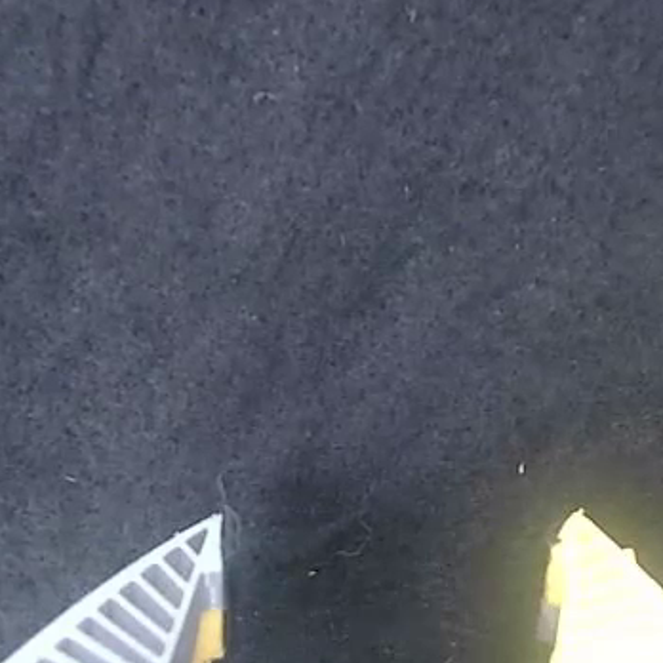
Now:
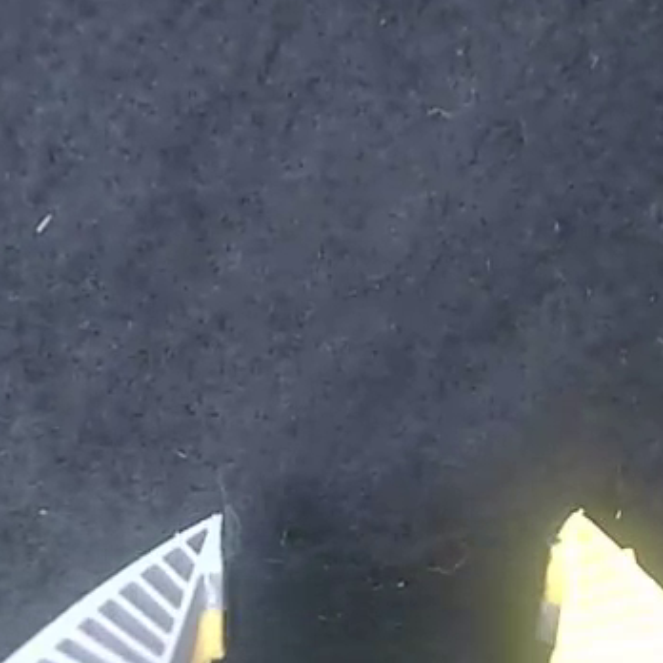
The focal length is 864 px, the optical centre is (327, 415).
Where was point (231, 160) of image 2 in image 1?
[68, 180]
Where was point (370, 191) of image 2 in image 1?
[212, 186]
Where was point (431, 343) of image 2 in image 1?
[301, 328]
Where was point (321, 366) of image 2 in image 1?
[194, 369]
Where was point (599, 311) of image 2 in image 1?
[464, 267]
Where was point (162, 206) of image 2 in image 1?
[8, 237]
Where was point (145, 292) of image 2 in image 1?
[7, 324]
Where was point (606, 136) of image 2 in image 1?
[440, 89]
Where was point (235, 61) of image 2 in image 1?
[53, 81]
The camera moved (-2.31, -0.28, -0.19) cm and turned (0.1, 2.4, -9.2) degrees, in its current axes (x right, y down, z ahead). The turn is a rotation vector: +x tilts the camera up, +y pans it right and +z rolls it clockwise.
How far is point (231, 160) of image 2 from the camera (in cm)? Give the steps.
Same point in image 1: (68, 180)
Lens distortion: small
Without the rotation = (68, 180) rotated by (-0.1, -2.4, 9.2) degrees = (70, 137)
Shift in x = 70 - 231 = -161 px
Pixels from centre = 70 - 327 = -257 px
Depth = (focal length · move right - pixels from centre · move ahead) / shift = (864 · (-2.31) - (-257) · (-0.19)) / (-161) = (-1995.84 - 48.83) / (-161) = -2044.67 / (-161) = 12.7 cm
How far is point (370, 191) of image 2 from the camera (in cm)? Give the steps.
Same point in image 1: (212, 186)
Lens distortion: small
Without the rotation = (212, 186) rotated by (-0.1, -2.4, 9.2) degrees = (213, 168)
Shift in x = 213 - 370 = -157 px
Pixels from centre = 213 - 327 = -114 px
Depth = (focal length · move right - pixels from centre · move ahead) / shift = (864 · (-2.31) - (-114) · (-0.19)) / (-157) = (-1995.84 - 21.66) / (-157) = -2017.5 / (-157) = 12.9 cm
